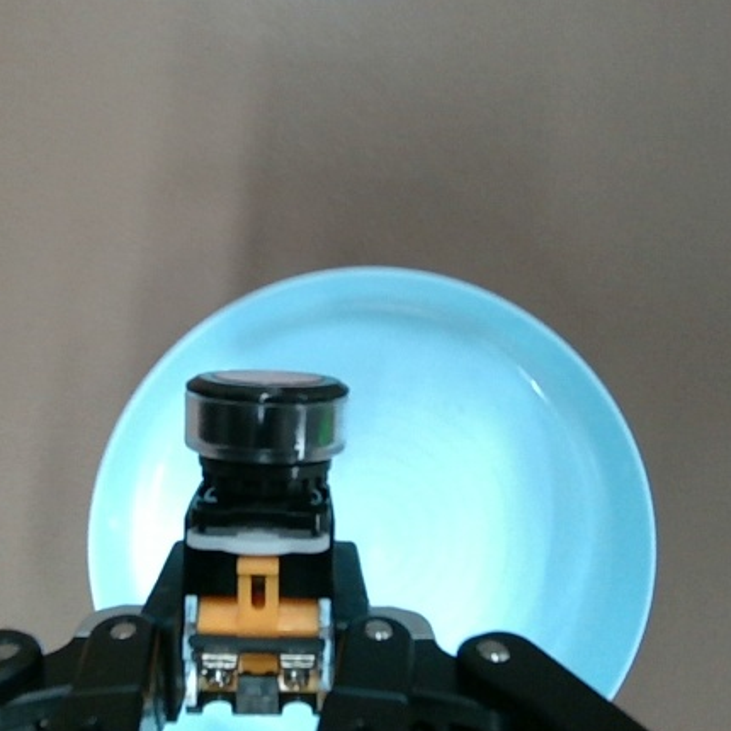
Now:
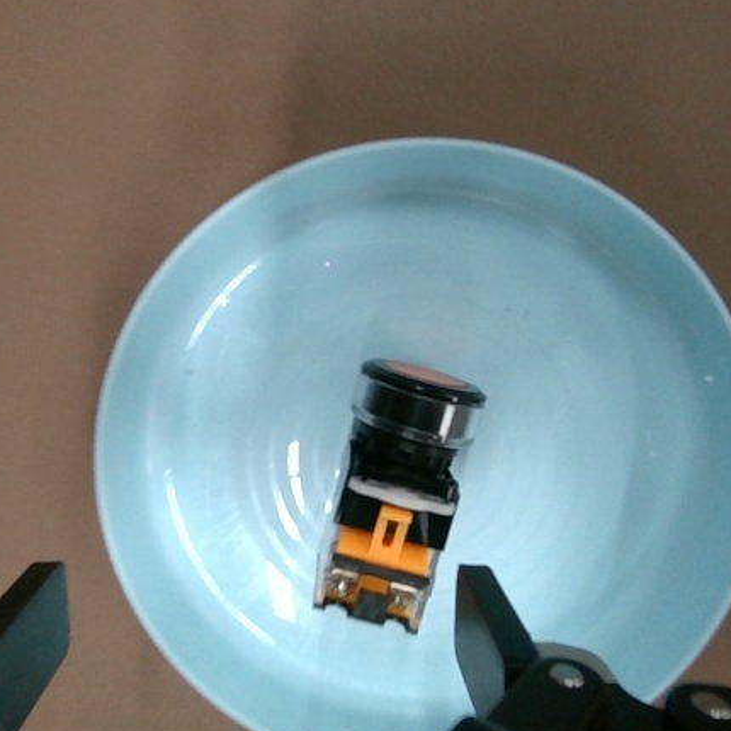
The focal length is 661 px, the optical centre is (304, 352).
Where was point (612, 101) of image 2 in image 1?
[513, 233]
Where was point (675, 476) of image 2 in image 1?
[586, 545]
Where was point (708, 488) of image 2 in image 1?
[612, 555]
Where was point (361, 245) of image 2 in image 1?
[312, 357]
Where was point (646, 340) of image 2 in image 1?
[553, 430]
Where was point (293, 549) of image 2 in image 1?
hidden
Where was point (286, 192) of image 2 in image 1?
[247, 315]
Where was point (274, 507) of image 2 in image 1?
hidden
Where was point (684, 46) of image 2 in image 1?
[566, 191]
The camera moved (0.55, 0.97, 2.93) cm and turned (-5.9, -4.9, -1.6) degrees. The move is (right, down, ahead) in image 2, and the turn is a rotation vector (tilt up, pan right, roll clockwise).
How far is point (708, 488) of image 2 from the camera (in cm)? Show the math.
Same point in image 1: (612, 555)
Lens distortion: small
Without the rotation = (612, 555) rotated by (5.9, 4.9, 1.6) degrees = (669, 499)
Disparity in x = 669 − 708 = -39 px
Pixels from centre = 669 − 304 = 365 px
Depth = (focal length × move right − pixels from centre × move ahead) ÷ disparity = (661 × 0.55 − 365 × 2.93) ÷ (-39) = (363.55 − 1069.45) ÷ (-39) = -705.9 ÷ (-39) = 18.1 cm
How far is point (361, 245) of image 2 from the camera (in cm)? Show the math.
Same point in image 1: (312, 357)
Lens distortion: small
Without the rotation = (312, 357) rotated by (5.9, 4.9, 1.6) degrees = (370, 290)
Disparity in y = 290 − 245 = 45 px
Pixels from centre = 290 − 352 = -62 px
Depth = (focal length × move down − pixels from centre × move ahead) ÷ disparity = (661 × 0.97 − (-62) × 2.93) ÷ 45 = (641.17 − (-181.66)) ÷ 45 = 822.83 ÷ 45 = 18.3 cm
